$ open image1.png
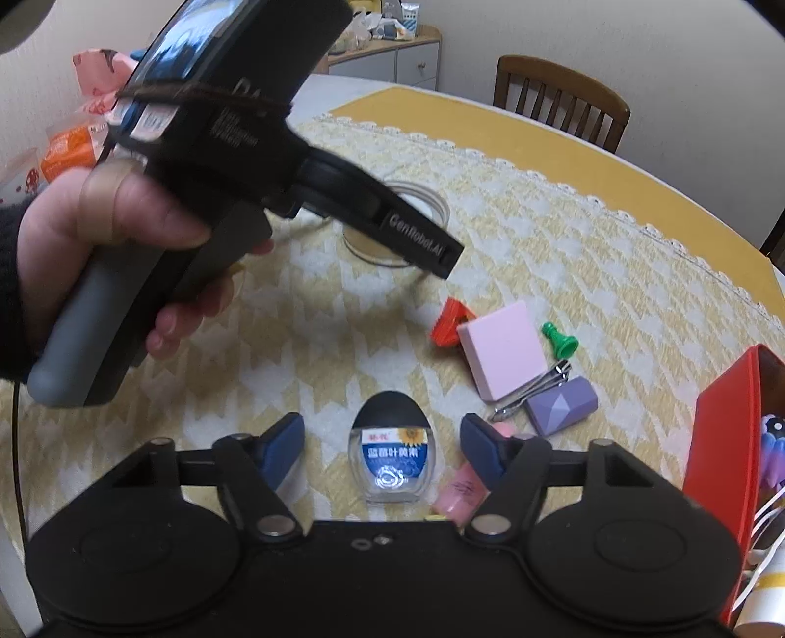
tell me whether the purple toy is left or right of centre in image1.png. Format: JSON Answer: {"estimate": "right"}
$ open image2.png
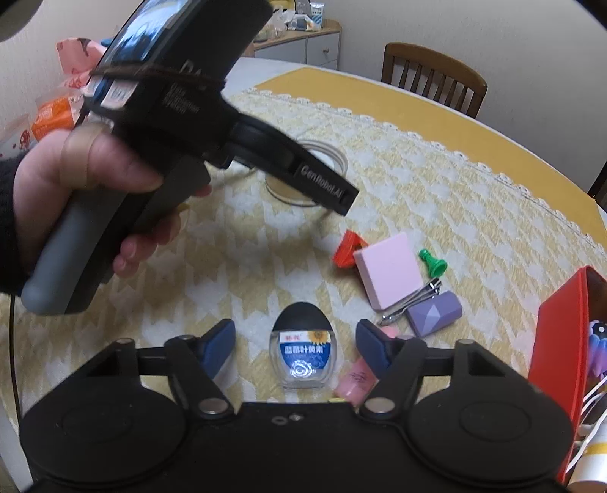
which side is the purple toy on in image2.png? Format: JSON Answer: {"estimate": "right"}
